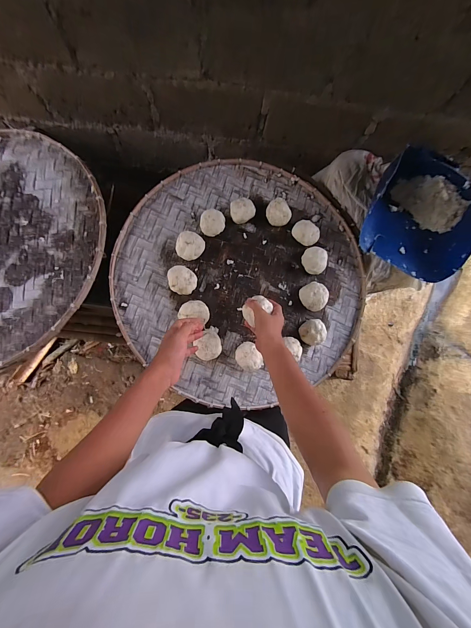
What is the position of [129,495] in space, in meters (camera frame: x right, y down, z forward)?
(-0.098, 0.168, 0.251)

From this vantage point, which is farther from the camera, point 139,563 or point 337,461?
point 337,461

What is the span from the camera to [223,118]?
812 millimetres

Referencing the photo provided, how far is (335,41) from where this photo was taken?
583 mm

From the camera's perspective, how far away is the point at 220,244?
2.586 feet

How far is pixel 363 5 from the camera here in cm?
52.1

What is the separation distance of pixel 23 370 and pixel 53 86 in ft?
3.727

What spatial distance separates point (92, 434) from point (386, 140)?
3.462ft

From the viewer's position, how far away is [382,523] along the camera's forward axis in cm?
26.3

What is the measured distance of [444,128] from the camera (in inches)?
29.97

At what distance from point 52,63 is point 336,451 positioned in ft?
3.423

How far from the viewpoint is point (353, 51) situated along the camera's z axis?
0.599 metres

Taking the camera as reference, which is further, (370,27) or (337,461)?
(370,27)

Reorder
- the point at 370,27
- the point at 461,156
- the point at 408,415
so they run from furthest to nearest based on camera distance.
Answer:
the point at 408,415 → the point at 461,156 → the point at 370,27

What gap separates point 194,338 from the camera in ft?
1.952

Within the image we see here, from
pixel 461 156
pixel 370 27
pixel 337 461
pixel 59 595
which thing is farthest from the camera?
pixel 461 156

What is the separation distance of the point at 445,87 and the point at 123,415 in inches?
39.50

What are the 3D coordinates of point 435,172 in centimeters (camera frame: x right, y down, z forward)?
(57.3, -40.4, 77.7)

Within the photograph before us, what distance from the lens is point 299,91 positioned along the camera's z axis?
70.0 cm

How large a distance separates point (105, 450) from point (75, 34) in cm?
85.9

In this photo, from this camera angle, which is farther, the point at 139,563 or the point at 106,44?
the point at 106,44

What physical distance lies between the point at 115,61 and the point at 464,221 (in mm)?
1019

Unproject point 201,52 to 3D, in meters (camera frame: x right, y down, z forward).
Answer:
(-0.078, -0.603, 0.625)
